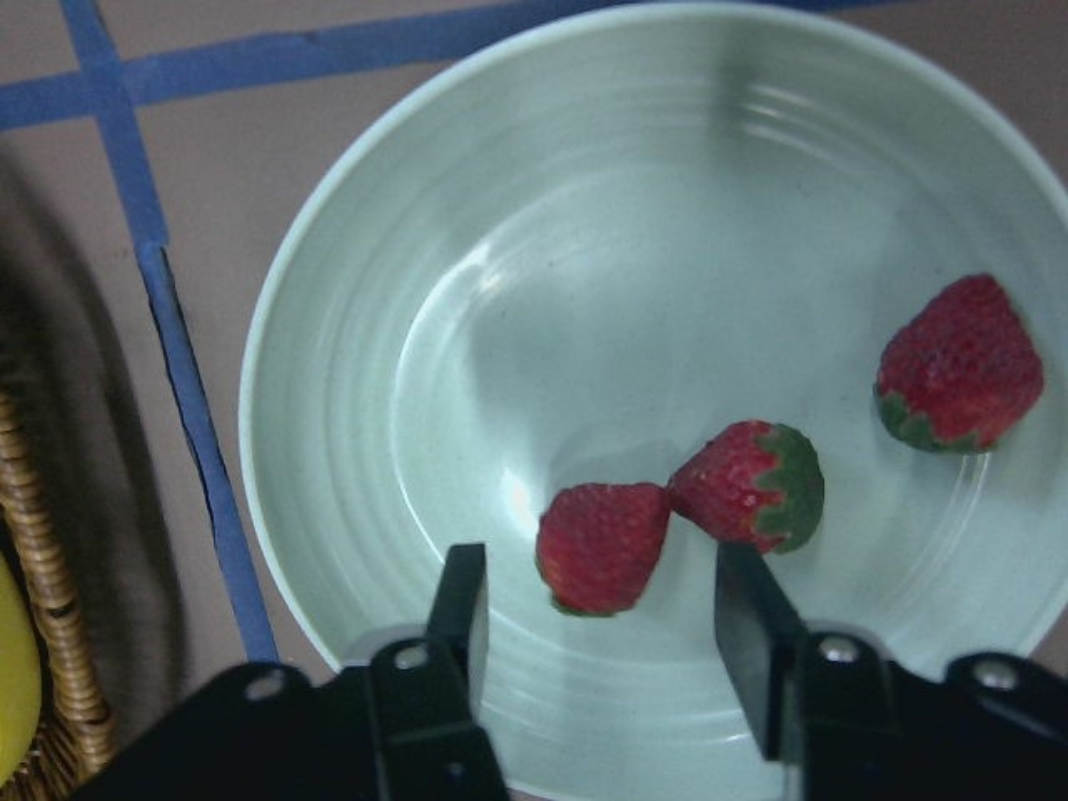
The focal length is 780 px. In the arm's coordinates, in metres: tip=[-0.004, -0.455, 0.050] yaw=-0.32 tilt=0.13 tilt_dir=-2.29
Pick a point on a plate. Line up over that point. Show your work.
Plate: pixel (646, 226)
Going straight down, the gripper lands at: (604, 525)
Offset right in the image: about 0.009 m
Offset up in the image: about 0.067 m
Image right, in the arm's axes = (cos(yaw), sin(yaw)) = (cos(-0.32), sin(-0.32)) = (0.949, -0.315)
Image up, in the arm's axes = (-sin(yaw), cos(yaw)) = (0.315, 0.949)
Move = offset right * image right + offset up * image up = 0.009 * (0.949, -0.315) + 0.067 * (0.315, 0.949) = (0.030, 0.061) m
New position = tip + move = (-0.004, -0.455) + (0.030, 0.061) = (0.026, -0.394) m
Length of the move = sqrt(0.030^2 + 0.061^2) = 0.068 m
Lined up to begin with (within 0.02 m)? 0.068 >= 0.02, so no
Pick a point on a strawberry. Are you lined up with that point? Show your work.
Strawberry: pixel (958, 379)
Going straight down, the gripper lands at: (604, 525)
Offset right in the image: about 0.074 m
Offset up in the image: about 0.037 m
Image right, in the arm's axes = (cos(yaw), sin(yaw)) = (cos(-0.32), sin(-0.32)) = (0.949, -0.315)
Image up, in the arm's axes = (-sin(yaw), cos(yaw)) = (0.315, 0.949)
Move = offset right * image right + offset up * image up = 0.074 * (0.949, -0.315) + 0.037 * (0.315, 0.949) = (0.082, 0.012) m
New position = tip + move = (-0.004, -0.455) + (0.082, 0.012) = (0.078, -0.443) m
Length of the move = sqrt(0.082^2 + 0.012^2) = 0.083 m
Lined up (within 0.02 m)? 0.083 >= 0.02, so no
